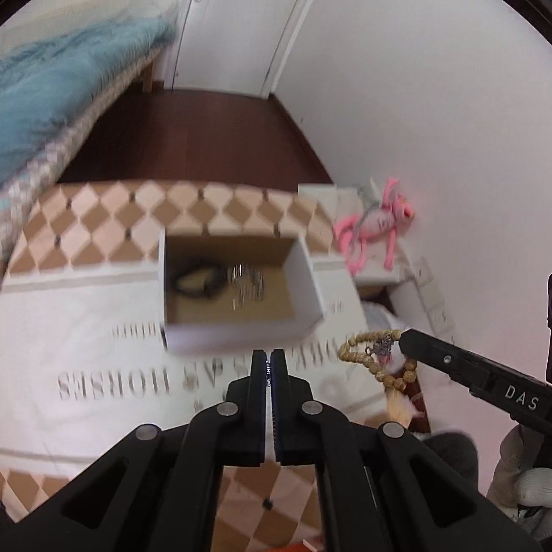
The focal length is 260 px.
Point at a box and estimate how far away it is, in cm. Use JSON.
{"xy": [283, 274], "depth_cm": 38.8}
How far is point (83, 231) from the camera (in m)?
0.324
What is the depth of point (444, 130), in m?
0.603
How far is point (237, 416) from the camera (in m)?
0.076
